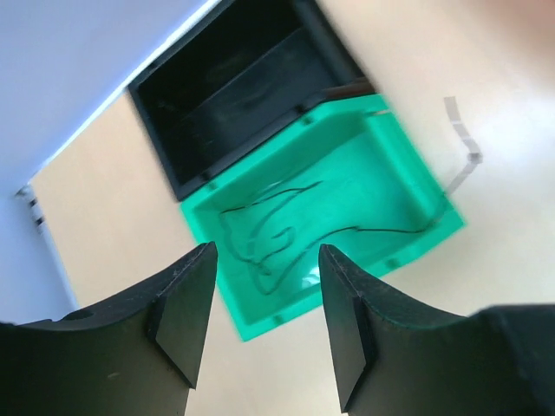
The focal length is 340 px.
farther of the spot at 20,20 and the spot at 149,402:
The spot at 20,20.
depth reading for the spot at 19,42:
12 inches.
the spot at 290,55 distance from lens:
13 inches.
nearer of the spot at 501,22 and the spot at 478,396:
The spot at 478,396.
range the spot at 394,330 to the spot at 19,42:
15 inches.
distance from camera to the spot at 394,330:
2 inches.
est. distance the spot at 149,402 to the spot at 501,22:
13 inches.
